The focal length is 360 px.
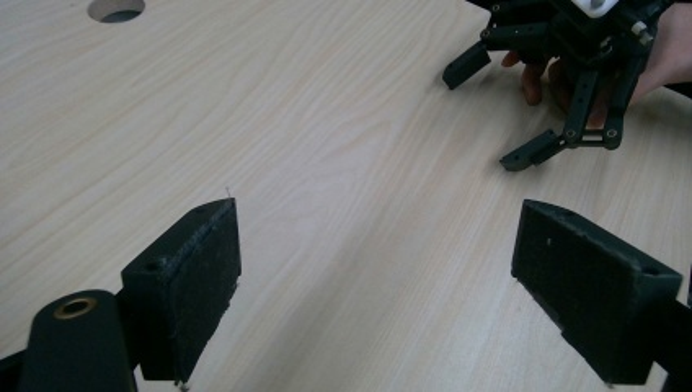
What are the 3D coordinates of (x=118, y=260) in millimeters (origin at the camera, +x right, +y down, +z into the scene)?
(-136, 38, 211)

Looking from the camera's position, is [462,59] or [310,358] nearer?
[310,358]

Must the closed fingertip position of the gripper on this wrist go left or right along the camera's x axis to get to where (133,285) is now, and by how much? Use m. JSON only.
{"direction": "left", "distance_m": 0.047}

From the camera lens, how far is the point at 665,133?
0.311 m

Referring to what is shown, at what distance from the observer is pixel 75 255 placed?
210 millimetres

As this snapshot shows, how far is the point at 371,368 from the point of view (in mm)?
194

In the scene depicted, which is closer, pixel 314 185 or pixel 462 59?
pixel 314 185

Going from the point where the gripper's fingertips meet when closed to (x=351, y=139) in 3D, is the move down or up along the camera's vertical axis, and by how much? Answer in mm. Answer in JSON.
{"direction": "up", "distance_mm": 51}

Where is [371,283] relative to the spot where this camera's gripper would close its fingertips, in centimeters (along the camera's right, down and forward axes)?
(0.6, 4.6, 10.5)

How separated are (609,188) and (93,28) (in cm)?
45.6

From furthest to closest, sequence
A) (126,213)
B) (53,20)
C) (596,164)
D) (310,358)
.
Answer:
1. (53,20)
2. (596,164)
3. (126,213)
4. (310,358)

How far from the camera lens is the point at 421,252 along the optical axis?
232 mm

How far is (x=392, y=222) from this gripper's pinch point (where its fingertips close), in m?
0.130

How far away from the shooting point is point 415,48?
34.2cm

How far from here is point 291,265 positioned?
0.219 metres

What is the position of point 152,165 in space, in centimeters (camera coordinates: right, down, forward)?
(-13.5, -2.1, 24.7)

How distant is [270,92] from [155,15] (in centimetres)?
14.9

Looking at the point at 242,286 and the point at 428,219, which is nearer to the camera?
the point at 242,286

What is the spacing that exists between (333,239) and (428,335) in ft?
0.266

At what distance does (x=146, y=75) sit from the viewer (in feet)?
0.953

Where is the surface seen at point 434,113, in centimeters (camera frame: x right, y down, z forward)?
(7.5, -7.0, 29.8)

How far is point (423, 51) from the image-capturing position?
34.0 cm

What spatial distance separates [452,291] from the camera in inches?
8.68

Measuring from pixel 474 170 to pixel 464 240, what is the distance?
6.1 cm

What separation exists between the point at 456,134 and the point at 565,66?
9.0 centimetres

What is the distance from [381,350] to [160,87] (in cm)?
25.9

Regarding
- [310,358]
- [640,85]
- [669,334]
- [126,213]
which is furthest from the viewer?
[640,85]
